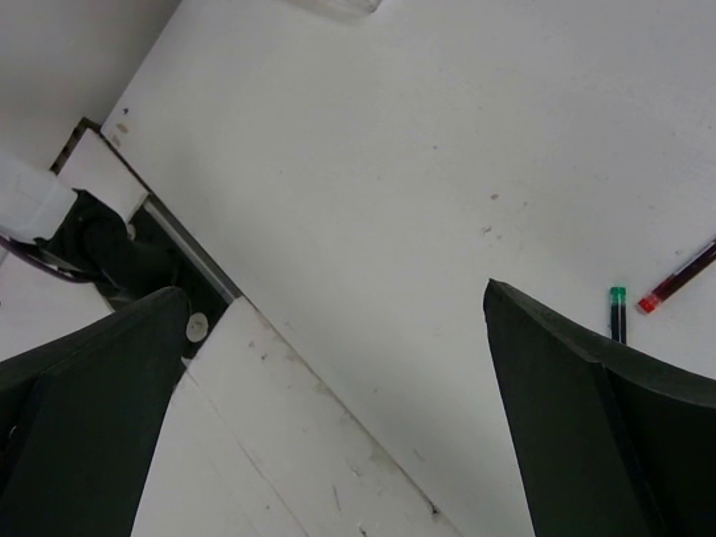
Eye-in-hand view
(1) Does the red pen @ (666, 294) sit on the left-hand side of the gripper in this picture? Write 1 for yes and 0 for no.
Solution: 0
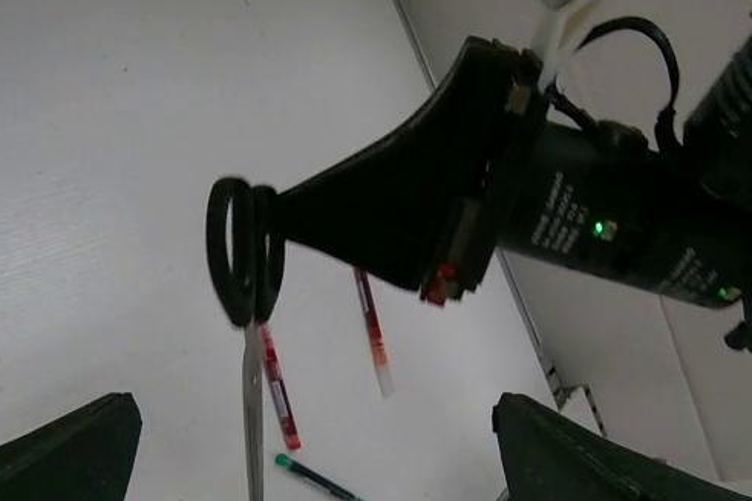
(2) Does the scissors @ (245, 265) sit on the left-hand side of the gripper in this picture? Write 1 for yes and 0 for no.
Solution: 1
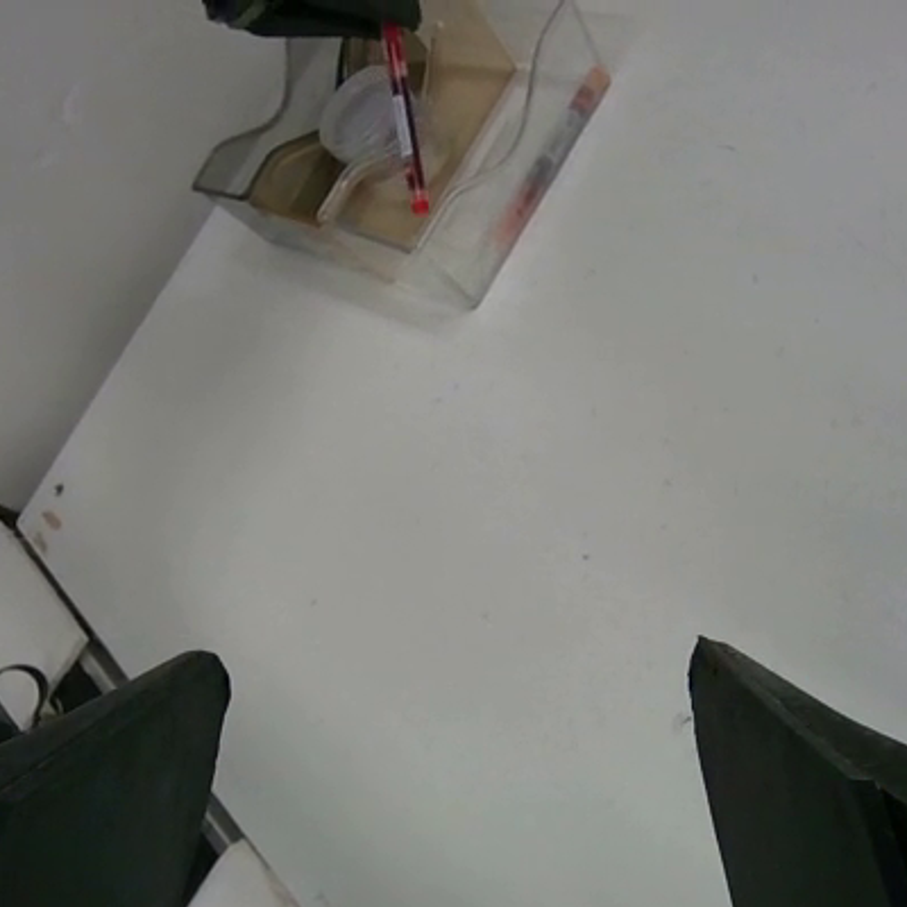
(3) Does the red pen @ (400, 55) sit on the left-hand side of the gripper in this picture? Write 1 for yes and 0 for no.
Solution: 1
